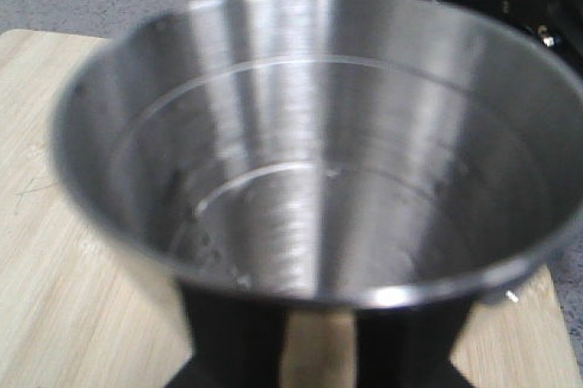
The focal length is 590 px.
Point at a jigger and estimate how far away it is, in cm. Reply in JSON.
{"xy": [333, 164], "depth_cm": 11.7}
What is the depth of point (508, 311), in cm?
21.2
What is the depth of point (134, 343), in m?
0.19
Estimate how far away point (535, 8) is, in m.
0.23
